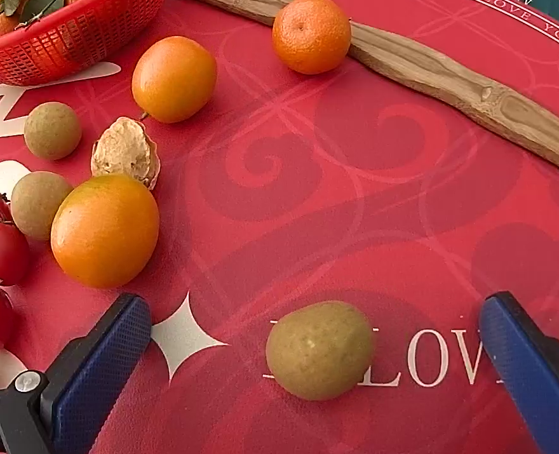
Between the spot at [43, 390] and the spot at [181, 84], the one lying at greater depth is the spot at [181, 84].
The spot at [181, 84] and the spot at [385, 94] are 8.7cm apart.
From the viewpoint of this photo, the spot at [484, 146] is 14.1cm away.
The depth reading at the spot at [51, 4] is 13.4cm.
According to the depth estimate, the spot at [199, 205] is 13.7cm from the camera.
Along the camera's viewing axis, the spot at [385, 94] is 15.8cm out.
